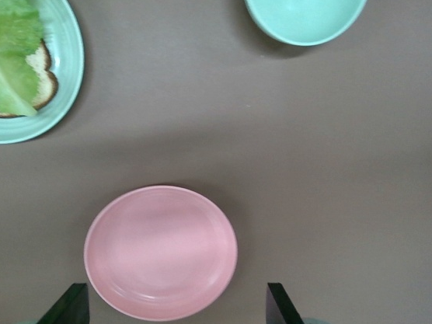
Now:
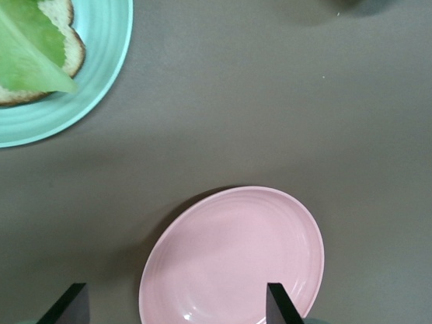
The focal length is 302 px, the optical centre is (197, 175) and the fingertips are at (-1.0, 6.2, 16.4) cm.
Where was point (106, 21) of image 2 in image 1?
[72, 64]
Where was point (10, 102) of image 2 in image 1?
[8, 115]
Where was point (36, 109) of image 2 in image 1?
[25, 120]
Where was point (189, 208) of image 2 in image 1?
[117, 198]
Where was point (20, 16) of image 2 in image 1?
[11, 68]
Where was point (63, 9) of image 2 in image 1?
[41, 60]
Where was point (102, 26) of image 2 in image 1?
[69, 68]
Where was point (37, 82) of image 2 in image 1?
[14, 109]
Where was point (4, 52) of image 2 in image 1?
out of view
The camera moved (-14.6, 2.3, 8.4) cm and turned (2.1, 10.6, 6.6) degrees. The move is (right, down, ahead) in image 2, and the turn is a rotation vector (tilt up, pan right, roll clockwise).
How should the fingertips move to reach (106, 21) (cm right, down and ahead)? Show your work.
Same point in image 1: (72, 64)
Lens distortion: small
With the camera's turn undone = (72, 64) rotated by (-2.1, -10.6, -6.6) degrees = (-11, 85)
Shift in x = -11 - 106 = -117 px
Pixels from centre = -11 - 197 = -208 px
Depth = (focal length * move right - pixels from centre * move ahead) / shift = (302 * (-14.6) - (-208) * 8.4) / (-117) = (-4409.2 - (-1747.2)) / (-117) = -2662 / (-117) = 22.8 cm
Right of the camera = (x - centre x) * depth / focal length = (106 - 197) * 22.8 / 302 = -6.9 cm
Down from the camera = (y - centre y) * depth / focal length = (21 - 175) * 22.8 / 302 = -11.6 cm
Offset = (right, down, depth) - fingertips = (-6.9, -11.6, 22.8) - (-1.0, 6.2, 16.4) = (-5.9, -17.8, 6.4) cm
Would the fingertips close on that exact spot? no
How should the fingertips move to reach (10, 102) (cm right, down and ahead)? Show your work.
Same point in image 1: (8, 115)
Lens distortion: small
With the camera's turn undone = (8, 115) rotated by (-2.1, -10.6, -6.6) degrees = (-86, 147)
Shift in x = -86 - 10 = -96 px
Pixels from centre = -86 - 197 = -283 px
Depth = (focal length * move right - pixels from centre * move ahead) / shift = (302 * (-14.6) - (-283) * 8.4) / (-96) = (-4409.2 - (-2377.2)) / (-96) = -2032 / (-96) = 21.2 cm
Right of the camera: about -13.3 cm
Down from the camera: about -5.2 cm
Offset = (right, down, depth) - fingertips = (-13.3, -5.2, 21.2) - (-1.0, 6.2, 16.4) = (-12.3, -11.4, 4.8) cm
Would the fingertips close on that exact spot? no
